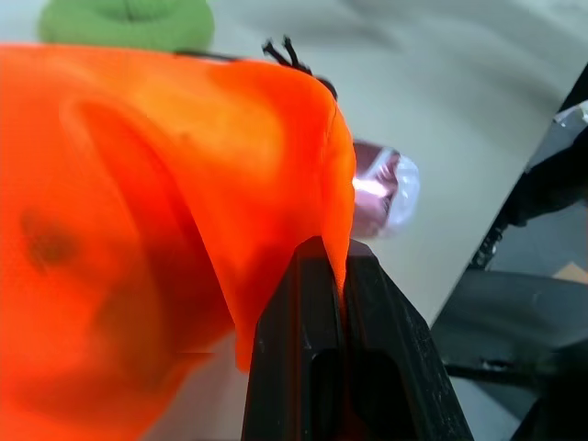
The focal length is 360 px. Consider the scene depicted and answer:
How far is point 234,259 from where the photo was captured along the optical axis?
0.10 metres

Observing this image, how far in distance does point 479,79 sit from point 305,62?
13.1 cm

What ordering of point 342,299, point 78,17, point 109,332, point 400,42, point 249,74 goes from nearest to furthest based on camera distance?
point 342,299 → point 109,332 → point 249,74 → point 78,17 → point 400,42

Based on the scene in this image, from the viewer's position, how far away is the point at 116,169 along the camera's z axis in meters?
0.11

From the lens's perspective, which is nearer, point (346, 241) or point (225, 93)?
point (346, 241)

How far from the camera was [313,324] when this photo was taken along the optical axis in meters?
0.06

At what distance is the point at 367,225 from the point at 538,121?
0.19 meters

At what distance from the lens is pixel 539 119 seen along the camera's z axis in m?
0.24

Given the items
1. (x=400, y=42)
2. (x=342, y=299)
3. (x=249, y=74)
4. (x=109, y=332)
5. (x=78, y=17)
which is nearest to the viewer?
(x=342, y=299)

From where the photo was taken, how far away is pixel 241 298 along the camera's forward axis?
0.10m

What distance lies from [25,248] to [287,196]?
0.255 feet

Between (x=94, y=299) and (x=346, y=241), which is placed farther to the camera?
(x=94, y=299)

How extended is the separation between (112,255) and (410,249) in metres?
0.12

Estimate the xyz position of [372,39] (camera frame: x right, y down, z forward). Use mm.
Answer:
(53, -122, 240)

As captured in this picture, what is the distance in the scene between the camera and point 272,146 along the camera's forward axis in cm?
11.8

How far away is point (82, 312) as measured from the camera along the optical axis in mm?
103

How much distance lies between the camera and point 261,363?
0.06 m

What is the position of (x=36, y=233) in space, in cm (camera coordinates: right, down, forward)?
(-7.5, 0.3, 10.5)

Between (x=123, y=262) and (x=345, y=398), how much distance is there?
0.07m

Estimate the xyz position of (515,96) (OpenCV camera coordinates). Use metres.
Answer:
(0.156, -0.088, 0.251)

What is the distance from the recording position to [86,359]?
0.330 feet

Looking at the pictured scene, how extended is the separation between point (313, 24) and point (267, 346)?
226mm
